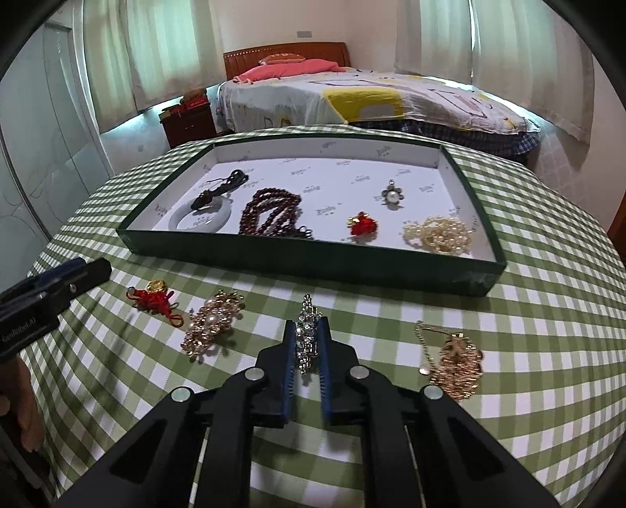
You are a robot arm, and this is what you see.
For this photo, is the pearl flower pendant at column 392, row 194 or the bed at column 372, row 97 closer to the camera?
The pearl flower pendant is in front.
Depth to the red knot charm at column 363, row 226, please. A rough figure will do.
I'd estimate 18 centimetres.
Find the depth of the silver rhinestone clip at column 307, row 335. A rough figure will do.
Depth: 12 centimetres.
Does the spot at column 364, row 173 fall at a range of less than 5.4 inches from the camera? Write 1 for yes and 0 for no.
0
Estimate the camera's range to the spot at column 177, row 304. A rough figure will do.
16 centimetres from the camera.
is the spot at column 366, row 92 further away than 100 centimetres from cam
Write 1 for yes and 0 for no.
0
